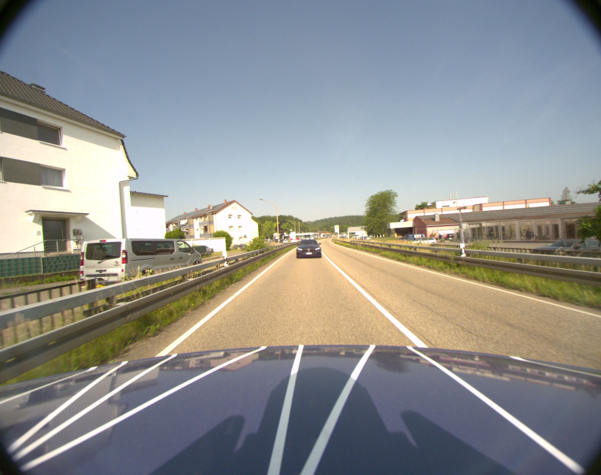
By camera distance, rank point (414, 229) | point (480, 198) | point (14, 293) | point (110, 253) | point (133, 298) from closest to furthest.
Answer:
point (133, 298), point (110, 253), point (14, 293), point (414, 229), point (480, 198)

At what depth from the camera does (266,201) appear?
25.9 metres

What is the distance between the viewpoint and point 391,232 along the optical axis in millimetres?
57594

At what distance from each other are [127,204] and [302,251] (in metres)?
14.8

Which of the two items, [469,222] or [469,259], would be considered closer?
[469,259]

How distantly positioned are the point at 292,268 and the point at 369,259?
6.16m

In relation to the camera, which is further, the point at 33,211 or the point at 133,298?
the point at 33,211

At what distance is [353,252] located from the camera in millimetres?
20359

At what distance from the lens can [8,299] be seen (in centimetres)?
826

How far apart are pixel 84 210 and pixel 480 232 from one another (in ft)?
196

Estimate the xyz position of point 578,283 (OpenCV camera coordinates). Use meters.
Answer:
(6.04, 0.95, 4.60)

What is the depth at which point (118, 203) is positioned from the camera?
1665cm

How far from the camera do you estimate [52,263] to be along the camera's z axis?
1078 centimetres

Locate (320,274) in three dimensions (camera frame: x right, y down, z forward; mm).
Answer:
(806, 1538, 9277)

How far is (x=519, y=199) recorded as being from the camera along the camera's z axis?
60.2 metres

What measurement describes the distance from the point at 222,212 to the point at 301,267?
39.6 m

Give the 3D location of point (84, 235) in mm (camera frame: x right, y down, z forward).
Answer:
(-15160, -302, 14769)

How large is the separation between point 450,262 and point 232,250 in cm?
3559

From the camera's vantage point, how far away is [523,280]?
19.7 feet

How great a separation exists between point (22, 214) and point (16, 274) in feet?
16.5

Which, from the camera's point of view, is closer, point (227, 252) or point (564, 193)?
point (227, 252)

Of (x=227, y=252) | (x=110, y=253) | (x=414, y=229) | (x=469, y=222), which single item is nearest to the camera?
(x=110, y=253)

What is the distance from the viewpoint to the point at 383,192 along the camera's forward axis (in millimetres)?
66977
